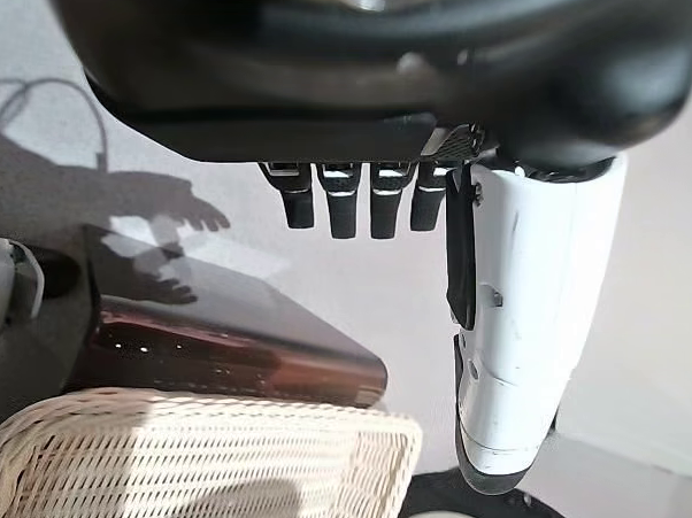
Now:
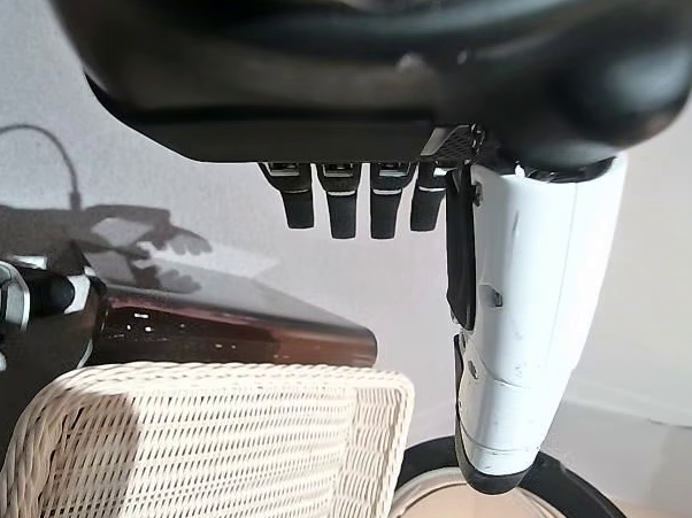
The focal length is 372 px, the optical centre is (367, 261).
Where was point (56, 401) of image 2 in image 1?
[22, 435]
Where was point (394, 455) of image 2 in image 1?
[392, 503]
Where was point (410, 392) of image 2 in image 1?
[418, 437]
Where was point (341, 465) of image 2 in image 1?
[333, 503]
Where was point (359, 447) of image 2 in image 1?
[354, 487]
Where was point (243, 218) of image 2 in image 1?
[261, 218]
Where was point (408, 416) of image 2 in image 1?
[411, 461]
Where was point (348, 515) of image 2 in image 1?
out of view
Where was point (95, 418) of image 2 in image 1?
[72, 442]
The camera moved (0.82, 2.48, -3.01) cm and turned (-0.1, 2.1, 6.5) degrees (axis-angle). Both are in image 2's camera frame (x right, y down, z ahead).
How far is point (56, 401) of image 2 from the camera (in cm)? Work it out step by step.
Match in image 1: (22, 435)
Lens distortion: small
Without the rotation = (22, 435) rotated by (0.1, -2.1, -6.5) degrees = (19, 480)
Shift in y = 480 − 401 = 79 px
Pixels from centre = 480 − 261 = 219 px
Depth = (focal length × move down − pixels from centre × move ahead) / shift = (372 × 2.48 − 219 × (-3.01)) / 79 = (922.56 − (-659.19)) / 79 = 1581.75 / 79 = 20.0 cm
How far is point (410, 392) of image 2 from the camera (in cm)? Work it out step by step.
Match in image 1: (418, 437)
Lens distortion: small
Without the rotation = (418, 437) rotated by (0.1, -2.1, -6.5) degrees = (424, 429)
Shift in y = 429 − 392 = 37 px
Pixels from centre = 429 − 261 = 168 px
Depth = (focal length × move down − pixels from centre × move ahead) / shift = (372 × 2.48 − 168 × (-3.01)) / 37 = (922.56 − (-505.68)) / 37 = 1428.24 / 37 = 38.6 cm
